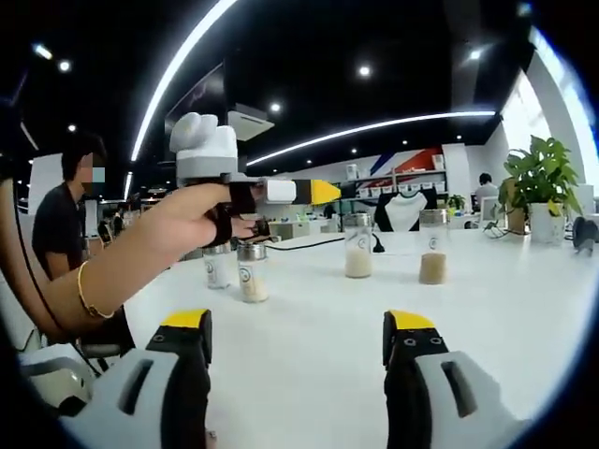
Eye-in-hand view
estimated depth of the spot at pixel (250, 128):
3.144 m.
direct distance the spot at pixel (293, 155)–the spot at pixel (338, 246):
5.091 m.
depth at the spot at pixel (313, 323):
0.213 m.
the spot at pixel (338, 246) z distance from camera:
0.754 m.
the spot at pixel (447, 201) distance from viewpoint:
2.400 m.
